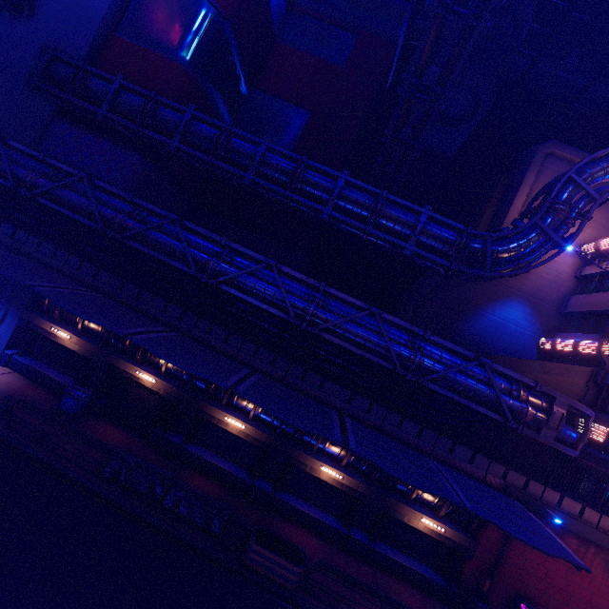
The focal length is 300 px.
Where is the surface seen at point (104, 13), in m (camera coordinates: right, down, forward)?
(-13.38, -19.42, 20.34)

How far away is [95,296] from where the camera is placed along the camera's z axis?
45.7 ft

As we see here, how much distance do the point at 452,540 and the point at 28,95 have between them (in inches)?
1355

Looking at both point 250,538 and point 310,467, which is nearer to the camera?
point 250,538

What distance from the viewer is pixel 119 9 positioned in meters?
21.1

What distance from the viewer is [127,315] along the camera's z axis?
13305 mm

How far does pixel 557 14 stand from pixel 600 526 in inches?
2230

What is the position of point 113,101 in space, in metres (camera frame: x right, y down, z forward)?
(-11.81, -12.57, 18.84)

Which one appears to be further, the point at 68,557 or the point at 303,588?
the point at 303,588

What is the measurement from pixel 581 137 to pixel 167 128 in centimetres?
5786

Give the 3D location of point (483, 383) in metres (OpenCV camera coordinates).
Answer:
(8.11, 3.59, 13.77)

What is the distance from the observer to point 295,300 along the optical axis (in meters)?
13.6

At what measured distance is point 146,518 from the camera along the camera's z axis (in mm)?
10984

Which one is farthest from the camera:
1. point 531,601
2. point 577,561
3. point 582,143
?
point 582,143

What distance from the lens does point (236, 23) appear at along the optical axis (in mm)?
22891

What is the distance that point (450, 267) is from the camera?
650 inches

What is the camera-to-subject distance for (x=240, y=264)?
14.9 meters

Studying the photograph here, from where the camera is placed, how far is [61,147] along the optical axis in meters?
20.0

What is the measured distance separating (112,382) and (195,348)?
6.33 meters

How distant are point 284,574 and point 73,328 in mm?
15229

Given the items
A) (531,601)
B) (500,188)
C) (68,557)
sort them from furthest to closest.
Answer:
1. (500,188)
2. (531,601)
3. (68,557)

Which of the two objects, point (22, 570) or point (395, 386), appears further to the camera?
point (395, 386)

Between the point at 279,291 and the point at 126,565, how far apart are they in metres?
10.5
